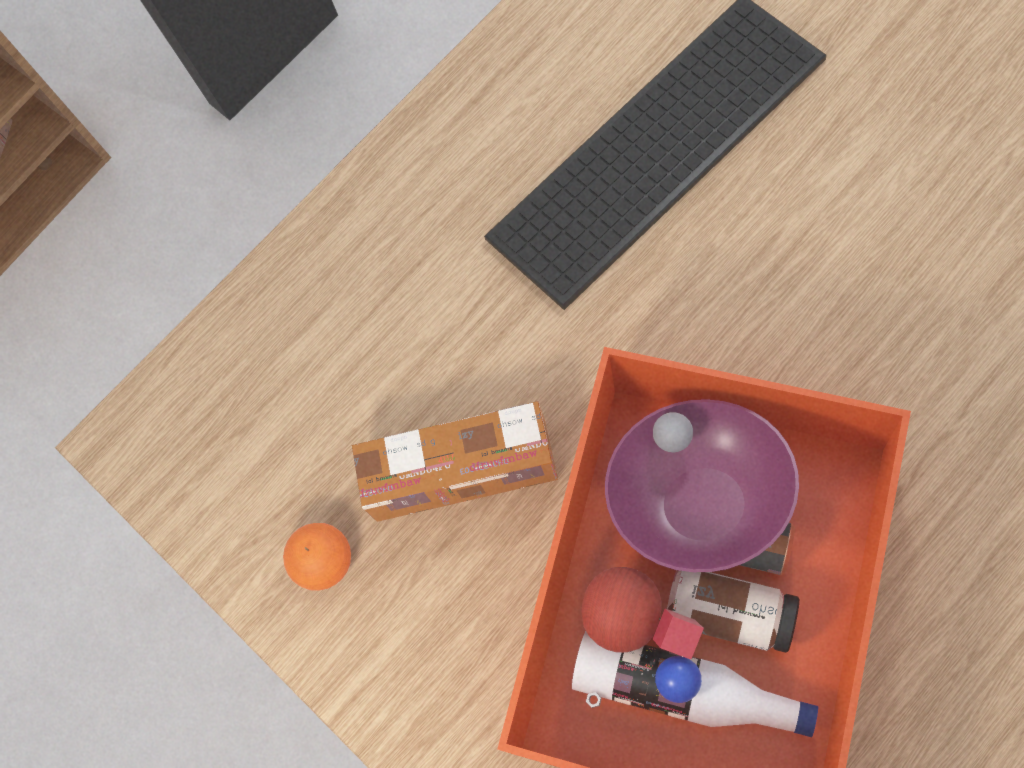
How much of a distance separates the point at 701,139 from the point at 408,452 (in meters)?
0.499

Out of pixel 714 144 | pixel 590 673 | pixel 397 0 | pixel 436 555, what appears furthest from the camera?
pixel 397 0

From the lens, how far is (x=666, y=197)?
1.370m

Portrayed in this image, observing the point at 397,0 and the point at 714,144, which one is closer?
the point at 714,144

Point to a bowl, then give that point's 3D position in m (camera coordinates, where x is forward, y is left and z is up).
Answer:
(703, 488), at (1.209, -0.192, -0.105)

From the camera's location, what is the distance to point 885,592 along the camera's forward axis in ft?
3.969

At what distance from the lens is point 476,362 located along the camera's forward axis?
1.349 m

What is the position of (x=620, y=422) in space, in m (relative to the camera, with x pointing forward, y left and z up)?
(1.301, -0.117, -0.042)

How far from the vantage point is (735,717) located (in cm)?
114.3

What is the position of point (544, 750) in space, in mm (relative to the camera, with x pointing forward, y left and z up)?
(1200, -32, -365)

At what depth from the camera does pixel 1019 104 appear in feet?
4.482

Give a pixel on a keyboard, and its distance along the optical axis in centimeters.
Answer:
(653, 150), 138.9 centimeters

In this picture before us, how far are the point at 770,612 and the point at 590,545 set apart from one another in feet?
0.665

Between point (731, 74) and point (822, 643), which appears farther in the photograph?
point (731, 74)

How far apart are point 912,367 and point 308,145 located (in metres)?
1.602

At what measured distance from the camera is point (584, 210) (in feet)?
4.522

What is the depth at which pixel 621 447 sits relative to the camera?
120.1cm

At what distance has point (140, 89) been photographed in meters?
2.651

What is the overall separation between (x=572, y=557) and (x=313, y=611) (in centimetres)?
28.1
